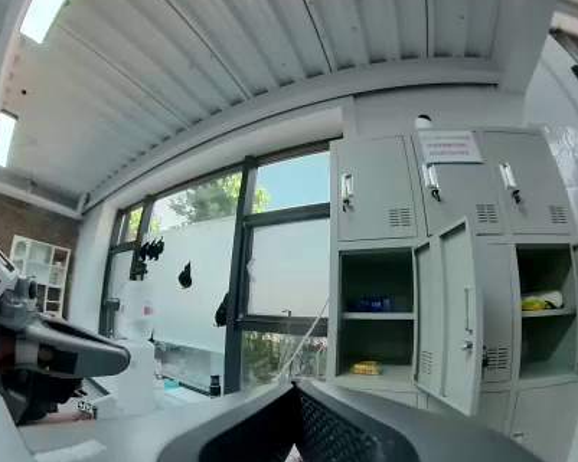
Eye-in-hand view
Of the two, the point at (201, 125) and the point at (290, 91), the farther is the point at (201, 125).
Between the point at (290, 150) and the point at (299, 325), the more distant from the lens is the point at (290, 150).
The range from the camera to the point at (369, 259) is 0.8 metres.
The distance from the camera to the point at (395, 111) is 1.3 metres.
